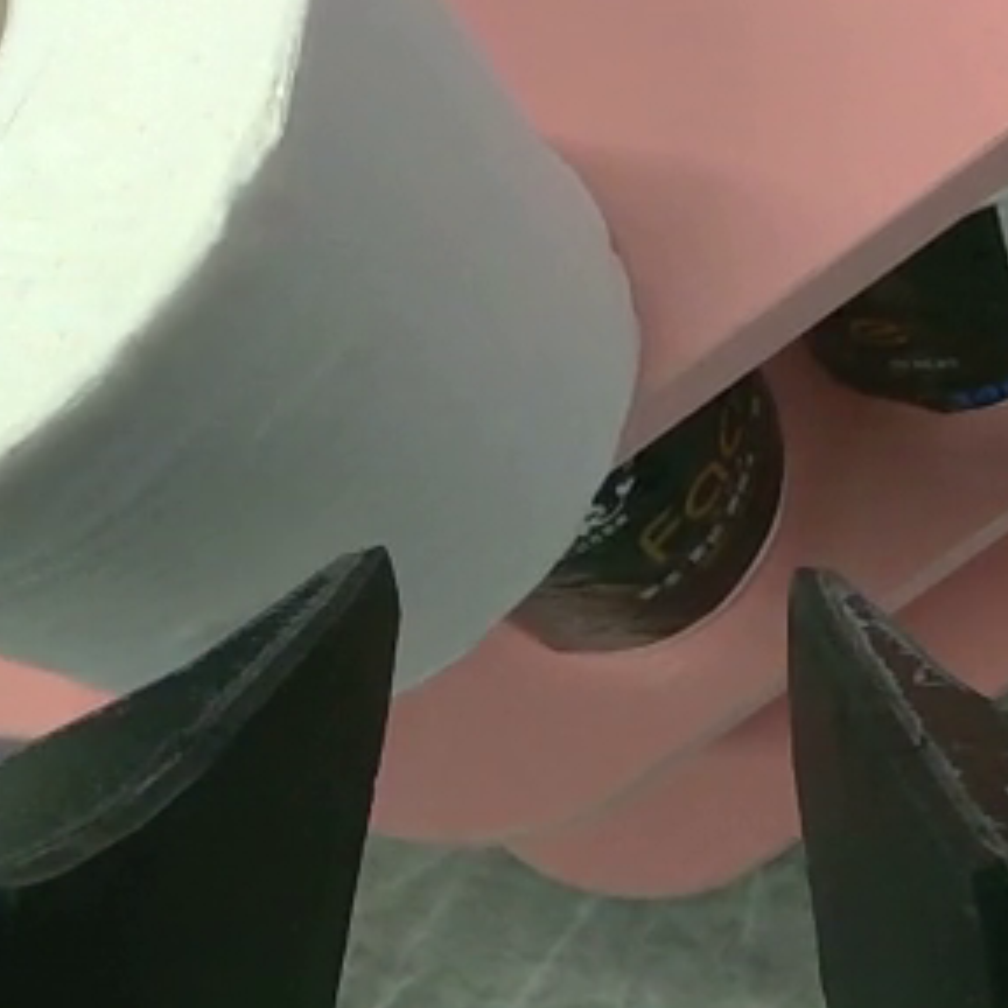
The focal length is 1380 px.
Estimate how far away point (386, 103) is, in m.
0.142
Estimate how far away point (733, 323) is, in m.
0.218
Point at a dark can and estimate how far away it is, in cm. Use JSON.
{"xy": [673, 537], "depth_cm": 32.4}
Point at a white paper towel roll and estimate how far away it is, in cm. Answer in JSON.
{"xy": [54, 250], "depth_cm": 12.7}
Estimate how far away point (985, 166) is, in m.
0.221
